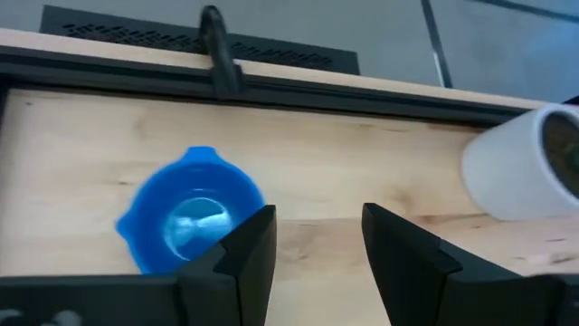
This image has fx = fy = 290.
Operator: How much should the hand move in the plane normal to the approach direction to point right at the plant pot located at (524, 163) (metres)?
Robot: Right 0.179 metres / down 0.023 metres
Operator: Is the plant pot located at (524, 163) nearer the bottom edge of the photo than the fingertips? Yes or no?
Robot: No
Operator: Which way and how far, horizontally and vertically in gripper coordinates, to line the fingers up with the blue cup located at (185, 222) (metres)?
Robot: Left 0.072 metres / down 0.034 metres
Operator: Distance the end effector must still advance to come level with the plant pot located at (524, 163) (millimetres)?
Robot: Roughly 128 millimetres
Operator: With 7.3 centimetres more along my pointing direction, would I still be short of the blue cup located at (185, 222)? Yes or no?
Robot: No
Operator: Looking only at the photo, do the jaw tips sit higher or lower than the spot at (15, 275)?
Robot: Higher
